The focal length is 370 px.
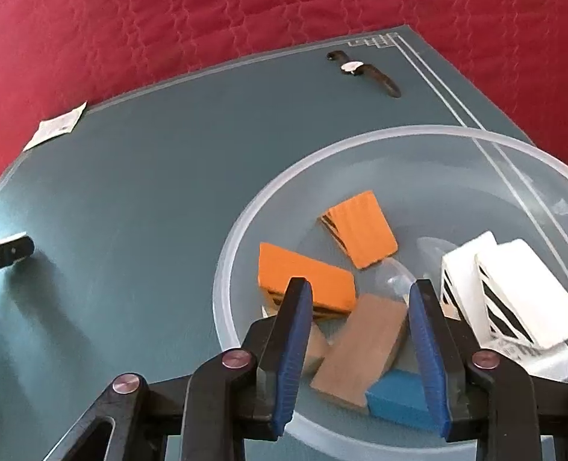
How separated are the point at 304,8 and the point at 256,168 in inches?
15.02

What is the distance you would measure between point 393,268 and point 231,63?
20.18 inches

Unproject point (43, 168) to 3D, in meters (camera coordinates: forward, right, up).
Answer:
(0.509, -0.400, 0.086)

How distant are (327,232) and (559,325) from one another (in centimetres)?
15.8

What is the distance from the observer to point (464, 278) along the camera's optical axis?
156 millimetres

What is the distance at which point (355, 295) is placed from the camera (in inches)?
7.98

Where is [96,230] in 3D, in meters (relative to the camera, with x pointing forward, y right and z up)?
(0.338, -0.189, -0.004)

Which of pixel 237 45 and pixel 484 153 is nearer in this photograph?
pixel 484 153

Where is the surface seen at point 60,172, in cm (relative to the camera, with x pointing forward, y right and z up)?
(47.4, -33.5, 7.3)

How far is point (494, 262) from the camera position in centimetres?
15.1

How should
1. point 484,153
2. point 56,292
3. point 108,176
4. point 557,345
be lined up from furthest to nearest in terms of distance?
point 108,176
point 56,292
point 484,153
point 557,345

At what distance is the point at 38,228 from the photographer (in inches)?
14.88

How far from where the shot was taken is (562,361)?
0.120 metres

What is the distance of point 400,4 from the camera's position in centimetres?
52.5

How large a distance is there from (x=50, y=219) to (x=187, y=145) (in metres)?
0.195

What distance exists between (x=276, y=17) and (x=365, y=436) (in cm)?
61.6

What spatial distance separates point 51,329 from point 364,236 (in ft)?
0.853

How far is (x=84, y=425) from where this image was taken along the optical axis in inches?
2.42

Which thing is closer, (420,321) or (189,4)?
(420,321)

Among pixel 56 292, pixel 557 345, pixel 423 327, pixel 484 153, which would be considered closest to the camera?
pixel 423 327

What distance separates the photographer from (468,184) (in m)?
0.244

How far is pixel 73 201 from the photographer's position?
0.397m

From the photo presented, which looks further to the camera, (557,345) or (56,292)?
(56,292)
